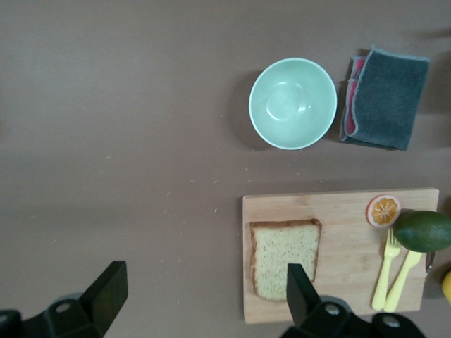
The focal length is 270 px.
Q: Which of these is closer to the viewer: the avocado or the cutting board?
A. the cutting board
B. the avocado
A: B. the avocado
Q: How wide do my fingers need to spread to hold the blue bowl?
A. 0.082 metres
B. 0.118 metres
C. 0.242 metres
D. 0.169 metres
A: B. 0.118 metres
